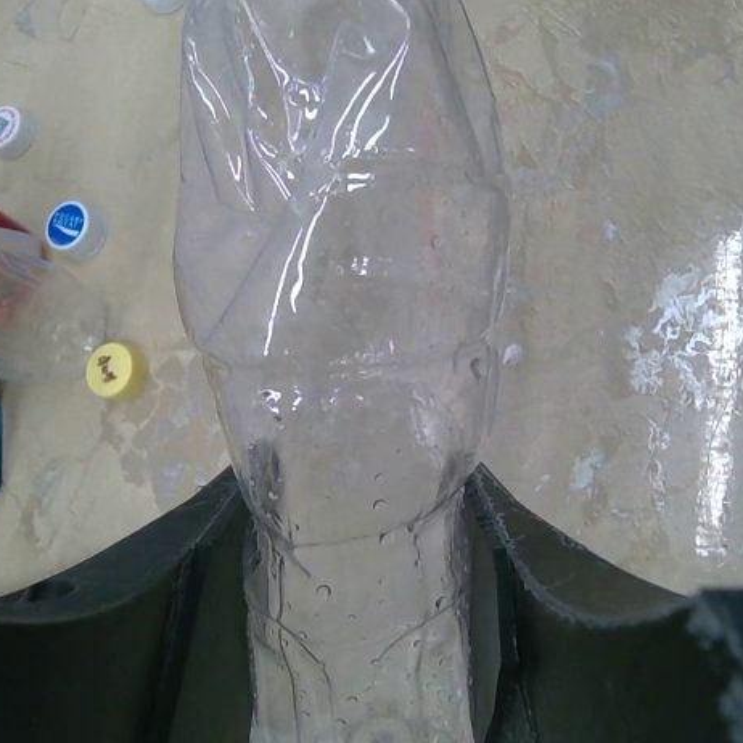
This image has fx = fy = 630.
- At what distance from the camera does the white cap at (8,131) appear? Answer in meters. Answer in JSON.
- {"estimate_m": 0.379}
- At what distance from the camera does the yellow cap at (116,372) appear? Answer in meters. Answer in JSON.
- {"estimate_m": 0.321}
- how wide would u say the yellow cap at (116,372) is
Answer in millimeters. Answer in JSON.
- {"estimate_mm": 31}
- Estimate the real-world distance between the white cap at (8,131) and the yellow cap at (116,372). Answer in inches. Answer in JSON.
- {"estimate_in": 7.2}
